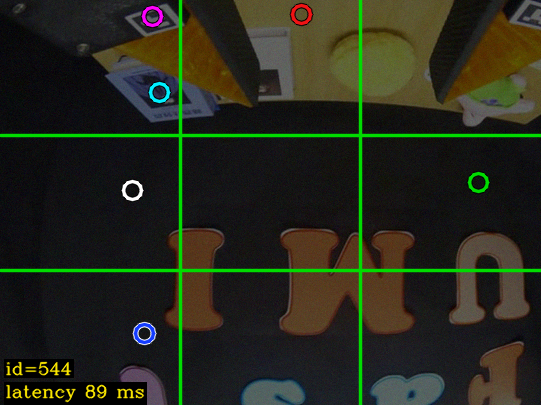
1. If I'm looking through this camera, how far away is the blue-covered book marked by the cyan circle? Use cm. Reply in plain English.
Close to 61.5 cm.
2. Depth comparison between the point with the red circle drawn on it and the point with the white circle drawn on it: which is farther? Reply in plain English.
That would be the point with the white circle drawn on it.
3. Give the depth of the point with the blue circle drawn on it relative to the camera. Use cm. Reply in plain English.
About 85.4 cm from the camera.
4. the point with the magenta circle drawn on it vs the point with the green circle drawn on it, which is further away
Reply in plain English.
The point with the green circle drawn on it, it's more distant.
